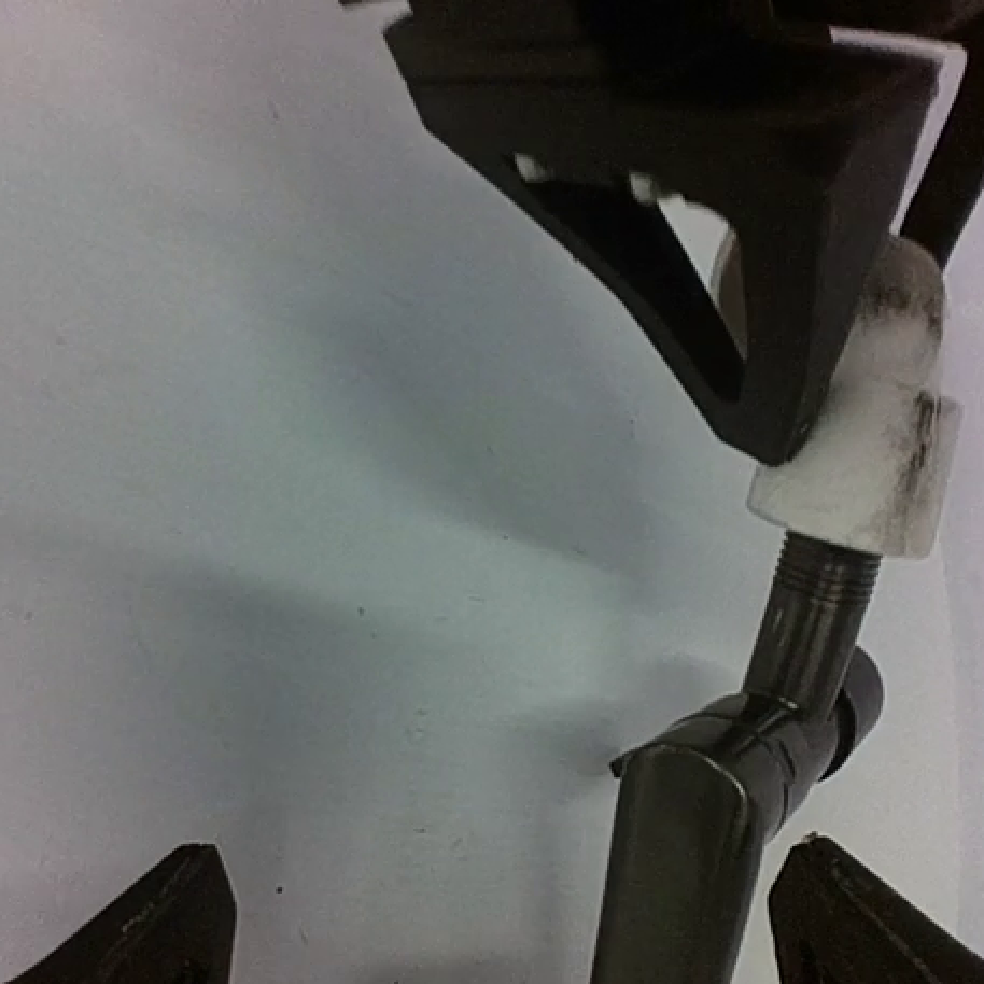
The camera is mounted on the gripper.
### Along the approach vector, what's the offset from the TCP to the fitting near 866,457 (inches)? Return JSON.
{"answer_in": 1.6}

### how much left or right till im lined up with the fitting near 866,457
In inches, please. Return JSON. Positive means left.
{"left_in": -2.2}

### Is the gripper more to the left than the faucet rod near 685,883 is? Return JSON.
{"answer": true}

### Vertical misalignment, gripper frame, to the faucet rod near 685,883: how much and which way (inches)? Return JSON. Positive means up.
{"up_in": -0.6}

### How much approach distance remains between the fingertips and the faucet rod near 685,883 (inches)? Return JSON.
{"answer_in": 0.4}

